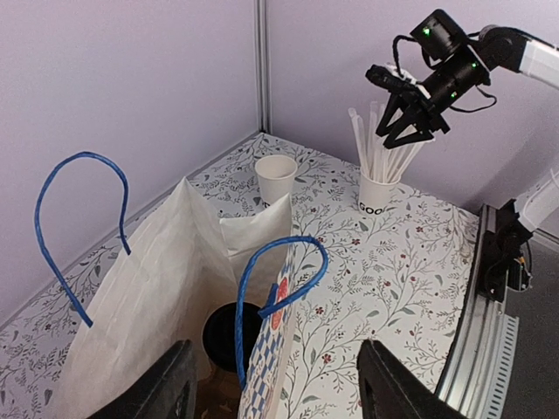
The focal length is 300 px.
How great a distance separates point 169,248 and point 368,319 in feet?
1.15

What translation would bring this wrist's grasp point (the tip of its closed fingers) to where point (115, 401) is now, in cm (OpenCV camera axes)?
(-4.0, -0.3, -3.9)

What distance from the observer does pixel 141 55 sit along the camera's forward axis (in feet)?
1.73

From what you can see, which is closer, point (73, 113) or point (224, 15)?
point (73, 113)

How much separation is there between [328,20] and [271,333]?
744 millimetres

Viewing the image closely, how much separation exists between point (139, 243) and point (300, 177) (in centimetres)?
55.0

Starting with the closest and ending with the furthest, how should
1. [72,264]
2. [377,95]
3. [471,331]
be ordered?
[471,331]
[72,264]
[377,95]

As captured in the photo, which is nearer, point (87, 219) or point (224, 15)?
point (87, 219)

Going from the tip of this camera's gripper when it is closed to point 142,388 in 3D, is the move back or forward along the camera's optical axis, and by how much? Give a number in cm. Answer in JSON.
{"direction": "back", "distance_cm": 3.2}

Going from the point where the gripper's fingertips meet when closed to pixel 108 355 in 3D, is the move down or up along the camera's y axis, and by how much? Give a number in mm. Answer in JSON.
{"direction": "down", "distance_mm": 74}

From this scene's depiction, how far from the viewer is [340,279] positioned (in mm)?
534

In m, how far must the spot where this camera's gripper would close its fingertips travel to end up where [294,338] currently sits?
0.39

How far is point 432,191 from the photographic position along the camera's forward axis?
2.526ft

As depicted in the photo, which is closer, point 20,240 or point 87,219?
point 20,240

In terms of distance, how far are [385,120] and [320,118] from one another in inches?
16.99

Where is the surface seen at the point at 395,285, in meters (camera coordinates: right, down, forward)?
(0.223, 0.152, 0.518)

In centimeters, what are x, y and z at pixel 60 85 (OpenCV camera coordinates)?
(-39.2, -21.8, 41.2)

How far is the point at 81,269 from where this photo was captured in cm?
53.7

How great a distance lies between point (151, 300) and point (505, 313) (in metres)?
0.61

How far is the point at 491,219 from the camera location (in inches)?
25.09

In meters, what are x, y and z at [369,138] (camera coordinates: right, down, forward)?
(0.191, -0.138, 0.583)

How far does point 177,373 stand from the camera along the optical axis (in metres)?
0.08

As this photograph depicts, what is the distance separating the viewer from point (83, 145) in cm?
49.9

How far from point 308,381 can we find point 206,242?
266 millimetres

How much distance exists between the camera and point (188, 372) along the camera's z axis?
8.9 centimetres

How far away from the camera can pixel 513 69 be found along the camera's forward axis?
29.9 centimetres

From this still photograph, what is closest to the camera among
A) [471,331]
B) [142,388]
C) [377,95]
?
[142,388]
